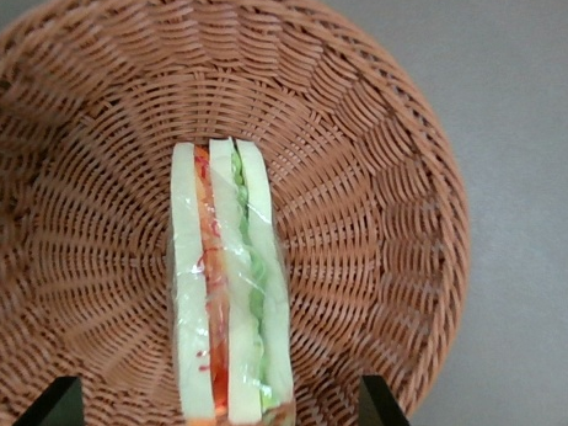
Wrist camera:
Prompt: What depth would a depth sensor at the camera report for the surface at (x=451, y=118) (inches)?
Response: 11.3

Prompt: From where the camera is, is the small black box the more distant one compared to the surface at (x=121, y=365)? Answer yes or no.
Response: not in frame

Prompt: Check whether the camera can see a sandwich. Answer yes or no.
Response: yes

Prompt: How far back from the lens is the basket @ (x=31, y=208) (inches)?
Response: 11.3

